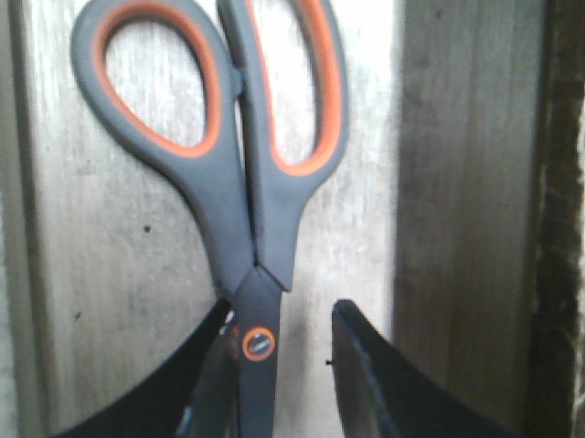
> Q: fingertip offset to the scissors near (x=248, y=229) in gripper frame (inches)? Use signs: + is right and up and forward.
[-0.6, 0.7, 1.0]
